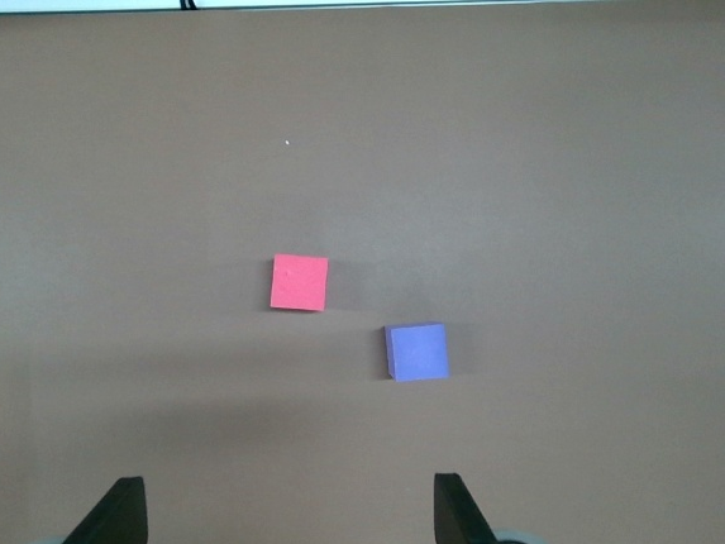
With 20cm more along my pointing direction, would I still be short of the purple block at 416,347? Yes
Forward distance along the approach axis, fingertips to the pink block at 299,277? 38.6cm
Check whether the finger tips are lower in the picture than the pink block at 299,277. Yes
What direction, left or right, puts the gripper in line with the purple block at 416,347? Right
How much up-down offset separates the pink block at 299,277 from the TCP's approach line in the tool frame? Up by 4.6cm
